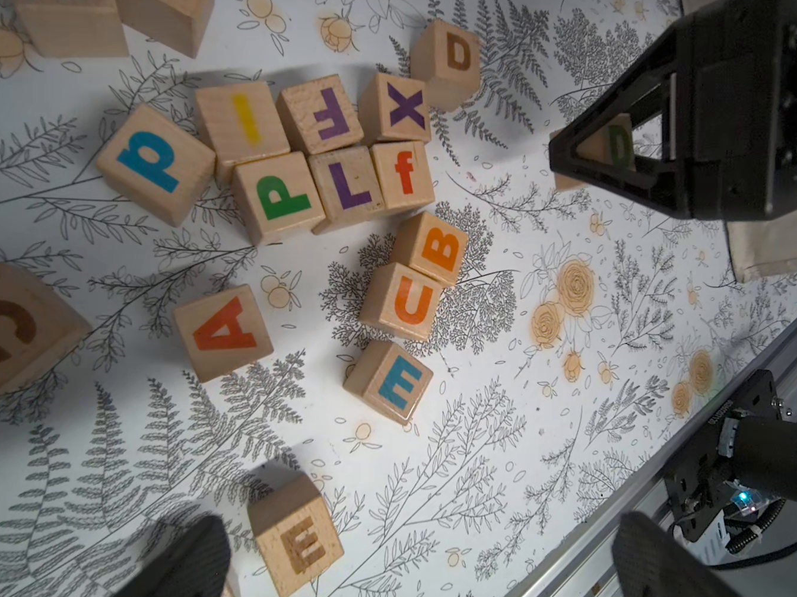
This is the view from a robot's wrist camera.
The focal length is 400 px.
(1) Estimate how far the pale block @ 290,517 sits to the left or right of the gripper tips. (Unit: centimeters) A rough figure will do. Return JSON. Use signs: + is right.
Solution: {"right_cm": -5}
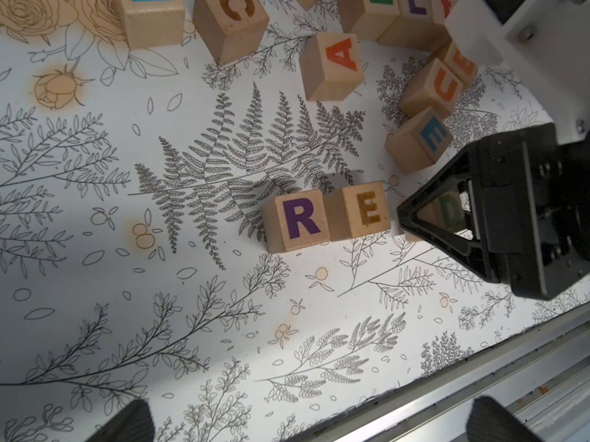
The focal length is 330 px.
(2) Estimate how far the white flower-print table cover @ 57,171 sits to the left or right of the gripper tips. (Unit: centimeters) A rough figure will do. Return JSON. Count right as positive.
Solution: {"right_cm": -12}
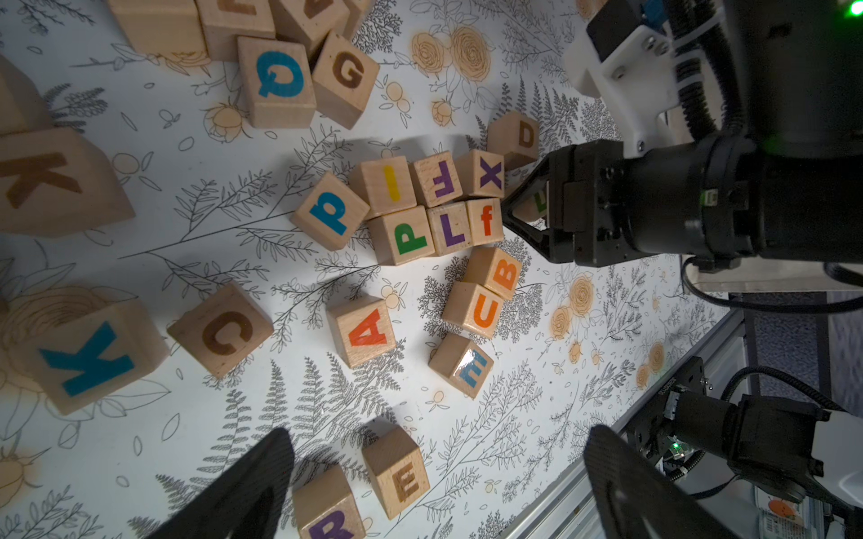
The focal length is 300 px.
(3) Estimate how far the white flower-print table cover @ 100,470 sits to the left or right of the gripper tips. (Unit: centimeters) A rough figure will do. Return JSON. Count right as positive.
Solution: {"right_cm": -15}
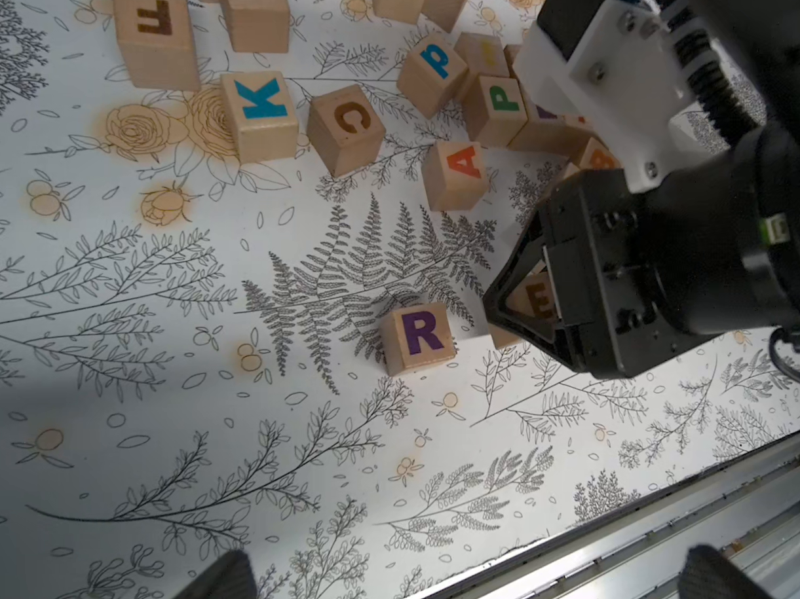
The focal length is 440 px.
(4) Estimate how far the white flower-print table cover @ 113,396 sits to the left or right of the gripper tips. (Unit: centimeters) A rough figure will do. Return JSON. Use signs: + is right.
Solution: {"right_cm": -15}
